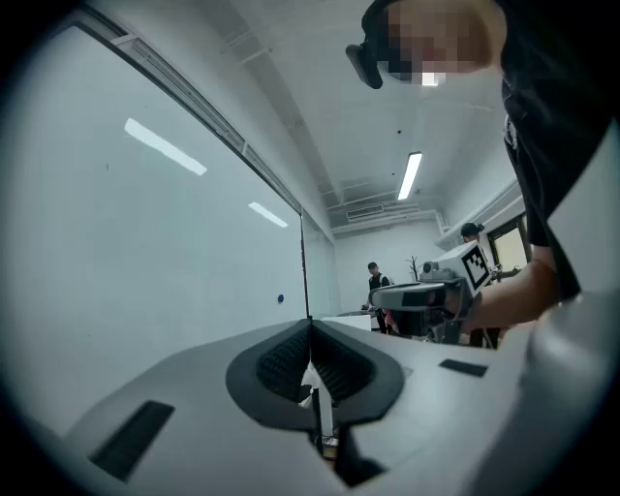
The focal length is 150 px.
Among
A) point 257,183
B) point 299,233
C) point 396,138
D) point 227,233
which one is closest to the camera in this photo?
point 227,233

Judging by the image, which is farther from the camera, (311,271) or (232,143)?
(311,271)

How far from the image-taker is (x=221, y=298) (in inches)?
11.74

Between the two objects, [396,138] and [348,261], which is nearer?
[396,138]

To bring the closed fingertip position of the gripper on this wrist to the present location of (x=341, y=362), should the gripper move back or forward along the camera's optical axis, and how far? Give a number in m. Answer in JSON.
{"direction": "back", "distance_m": 0.040}

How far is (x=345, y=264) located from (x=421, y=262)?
2.031 m

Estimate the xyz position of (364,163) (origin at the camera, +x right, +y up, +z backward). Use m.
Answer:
(1.055, 1.657, -2.516)

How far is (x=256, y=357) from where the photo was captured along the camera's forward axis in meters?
0.055

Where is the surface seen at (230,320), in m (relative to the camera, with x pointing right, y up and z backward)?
(-0.194, -0.174, -0.306)

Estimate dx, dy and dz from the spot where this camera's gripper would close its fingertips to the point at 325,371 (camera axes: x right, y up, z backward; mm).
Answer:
(2, -32, 27)

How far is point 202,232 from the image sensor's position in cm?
28.2

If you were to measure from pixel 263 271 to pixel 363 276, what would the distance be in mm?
3549

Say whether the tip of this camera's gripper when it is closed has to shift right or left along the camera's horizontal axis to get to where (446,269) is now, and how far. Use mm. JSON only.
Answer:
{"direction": "right", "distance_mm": 203}

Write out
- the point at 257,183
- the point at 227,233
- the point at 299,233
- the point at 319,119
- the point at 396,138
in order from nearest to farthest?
1. the point at 227,233
2. the point at 257,183
3. the point at 299,233
4. the point at 319,119
5. the point at 396,138

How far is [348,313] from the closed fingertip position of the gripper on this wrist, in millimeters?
3520

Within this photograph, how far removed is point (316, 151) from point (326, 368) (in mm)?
2855

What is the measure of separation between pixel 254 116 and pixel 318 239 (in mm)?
2016

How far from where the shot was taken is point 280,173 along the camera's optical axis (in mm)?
1515

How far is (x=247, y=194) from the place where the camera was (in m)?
0.443

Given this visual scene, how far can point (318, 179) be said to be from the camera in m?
2.959

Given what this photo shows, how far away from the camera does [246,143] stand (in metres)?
0.963

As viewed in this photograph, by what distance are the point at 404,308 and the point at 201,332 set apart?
0.362m

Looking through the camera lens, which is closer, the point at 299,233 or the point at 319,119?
the point at 299,233

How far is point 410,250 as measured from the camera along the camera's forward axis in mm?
3407

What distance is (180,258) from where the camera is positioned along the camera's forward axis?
22.7 cm

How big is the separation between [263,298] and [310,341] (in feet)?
1.251

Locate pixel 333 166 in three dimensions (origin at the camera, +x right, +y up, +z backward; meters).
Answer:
(0.444, 1.573, -2.563)
